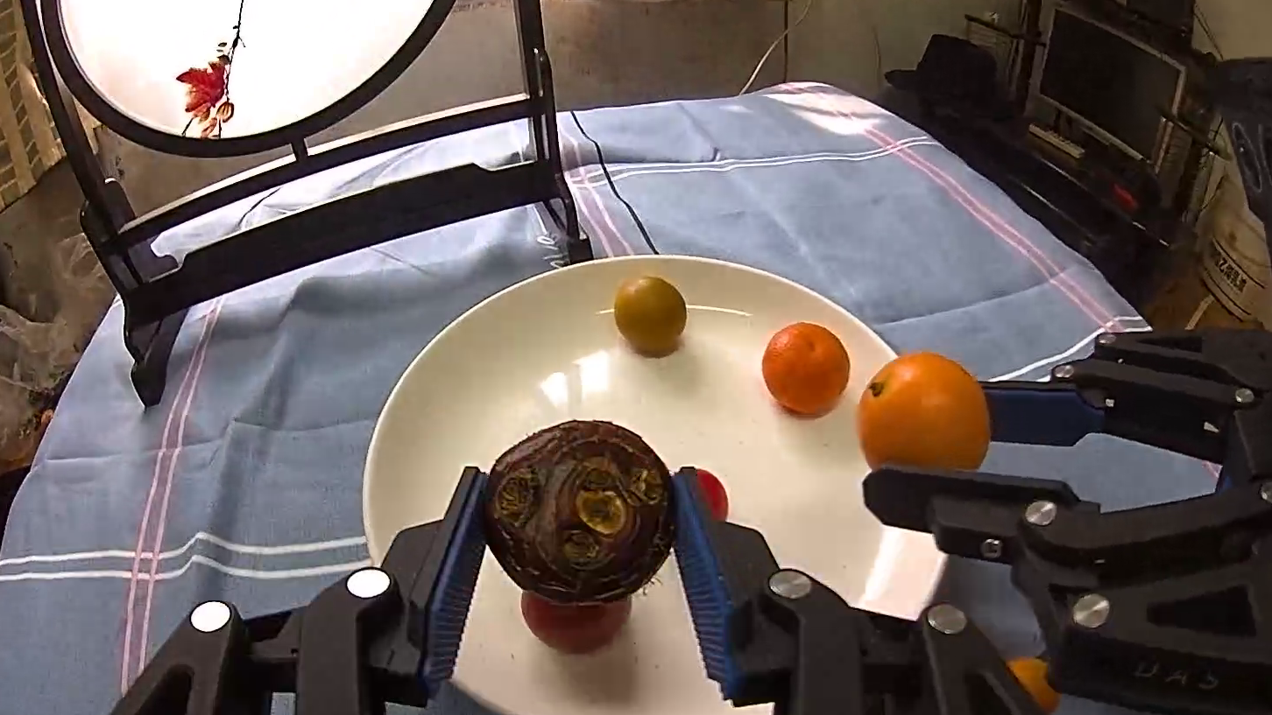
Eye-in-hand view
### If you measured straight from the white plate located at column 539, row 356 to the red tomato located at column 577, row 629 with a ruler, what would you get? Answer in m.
0.158 m

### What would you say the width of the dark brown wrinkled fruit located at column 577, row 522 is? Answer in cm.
3.8 cm

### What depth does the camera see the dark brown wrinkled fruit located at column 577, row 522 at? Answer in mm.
103 mm

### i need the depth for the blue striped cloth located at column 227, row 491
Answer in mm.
234 mm

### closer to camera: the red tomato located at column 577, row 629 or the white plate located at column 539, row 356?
the red tomato

